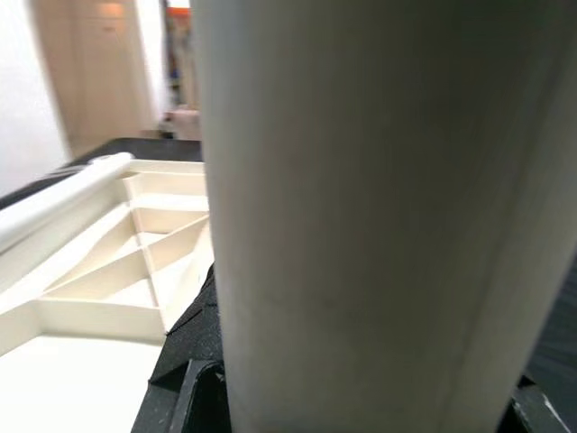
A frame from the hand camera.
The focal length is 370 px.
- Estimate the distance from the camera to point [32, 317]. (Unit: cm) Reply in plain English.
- 26.9 centimeters.
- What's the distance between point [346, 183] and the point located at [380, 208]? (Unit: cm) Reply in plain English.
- About 0.5 centimeters, straight-line.
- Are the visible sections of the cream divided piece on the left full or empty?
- They look empty.
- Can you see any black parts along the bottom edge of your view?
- Yes, there are some.
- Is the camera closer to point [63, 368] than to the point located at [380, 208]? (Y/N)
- N
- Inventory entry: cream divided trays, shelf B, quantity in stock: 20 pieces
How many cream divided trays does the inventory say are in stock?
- The inventory lists 20 pieces in stock.
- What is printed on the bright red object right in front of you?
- It's plain and greyish, not bright red.
